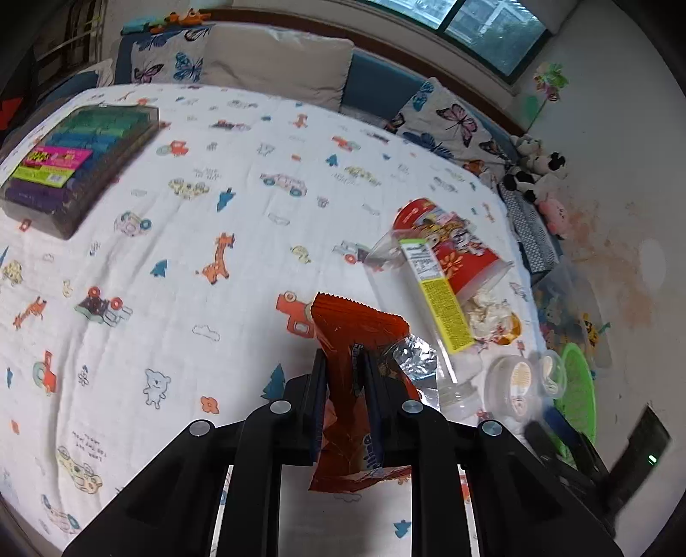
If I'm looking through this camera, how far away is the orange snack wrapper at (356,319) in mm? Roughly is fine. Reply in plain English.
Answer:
Maybe 123 millimetres.
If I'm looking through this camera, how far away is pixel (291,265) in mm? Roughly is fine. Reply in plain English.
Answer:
Maybe 225 millimetres.
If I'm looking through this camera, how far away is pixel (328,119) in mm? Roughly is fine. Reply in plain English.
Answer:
Maybe 384 millimetres.
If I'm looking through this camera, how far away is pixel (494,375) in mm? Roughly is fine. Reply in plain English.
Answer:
Maybe 246 millimetres.
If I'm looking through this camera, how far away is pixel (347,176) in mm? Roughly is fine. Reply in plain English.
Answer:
Maybe 314 millimetres.
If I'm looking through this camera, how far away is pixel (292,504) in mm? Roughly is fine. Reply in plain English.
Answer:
Maybe 136 millimetres.
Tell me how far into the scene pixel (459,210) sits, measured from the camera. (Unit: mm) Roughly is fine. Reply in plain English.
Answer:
385 millimetres.
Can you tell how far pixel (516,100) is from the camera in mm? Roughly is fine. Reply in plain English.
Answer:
About 1199 millimetres.
